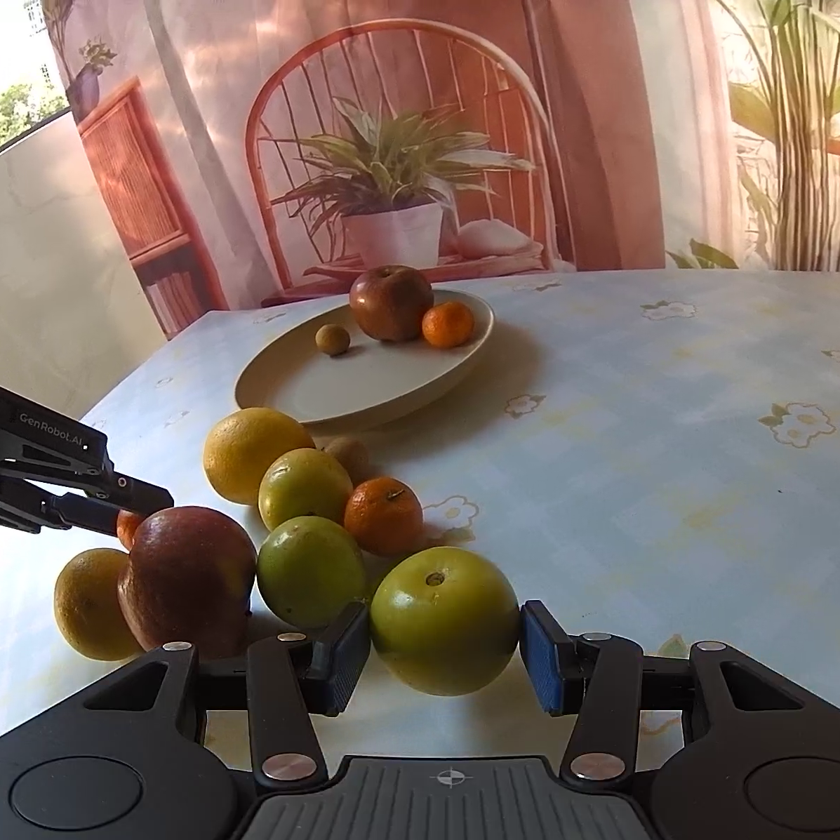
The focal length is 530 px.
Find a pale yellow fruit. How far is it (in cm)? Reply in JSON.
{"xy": [241, 448], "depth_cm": 25.6}
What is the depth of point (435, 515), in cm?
25.1
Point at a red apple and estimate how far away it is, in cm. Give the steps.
Pixel: (389, 299)
Edges: (349, 303), (433, 303)
Span in the image = 433 - 349 = 84 px
Physical span: about 6.4 cm
Distance = focal length * physical span / span in the image = 530 * 6.4 / 84 = 40.4 cm
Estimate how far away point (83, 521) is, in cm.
26.2
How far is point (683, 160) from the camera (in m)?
0.448
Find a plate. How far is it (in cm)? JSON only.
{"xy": [372, 384], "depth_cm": 35.7}
